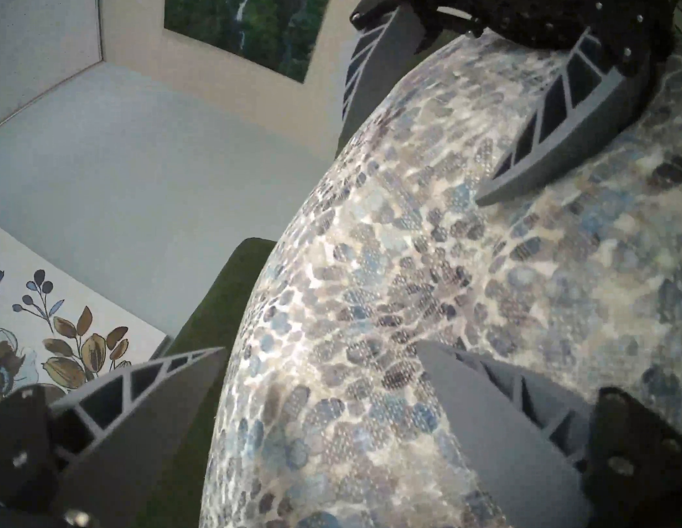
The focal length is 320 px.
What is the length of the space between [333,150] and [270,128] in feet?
1.216

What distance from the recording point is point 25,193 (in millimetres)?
977

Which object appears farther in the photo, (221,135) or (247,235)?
(221,135)

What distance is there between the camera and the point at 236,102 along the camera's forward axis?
1606 mm

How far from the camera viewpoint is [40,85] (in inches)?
48.50

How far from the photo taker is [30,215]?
94.6 cm

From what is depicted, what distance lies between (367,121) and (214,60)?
1.742 m

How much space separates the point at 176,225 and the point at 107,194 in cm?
31.7

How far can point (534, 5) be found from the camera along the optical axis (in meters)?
0.115

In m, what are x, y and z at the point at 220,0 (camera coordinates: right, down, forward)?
(-0.531, -1.197, 1.221)

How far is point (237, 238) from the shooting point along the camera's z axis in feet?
4.110

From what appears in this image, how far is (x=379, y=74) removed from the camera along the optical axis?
0.512ft

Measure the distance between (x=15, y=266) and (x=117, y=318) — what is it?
42.2cm

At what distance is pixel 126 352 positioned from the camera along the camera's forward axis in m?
0.856

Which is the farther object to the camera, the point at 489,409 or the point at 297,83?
the point at 297,83

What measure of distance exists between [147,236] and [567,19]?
4.221 feet

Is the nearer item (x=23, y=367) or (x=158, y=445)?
(x=158, y=445)

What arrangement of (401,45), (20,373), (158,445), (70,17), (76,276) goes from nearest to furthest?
1. (158,445)
2. (401,45)
3. (20,373)
4. (76,276)
5. (70,17)

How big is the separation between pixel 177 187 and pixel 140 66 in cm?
98.5

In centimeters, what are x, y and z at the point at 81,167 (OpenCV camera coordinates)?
(-108.5, -41.2, 114.1)

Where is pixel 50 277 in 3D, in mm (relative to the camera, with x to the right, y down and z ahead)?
(-946, 43, 863)

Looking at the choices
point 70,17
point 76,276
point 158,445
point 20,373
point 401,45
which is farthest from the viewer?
point 70,17

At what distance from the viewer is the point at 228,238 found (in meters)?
1.233
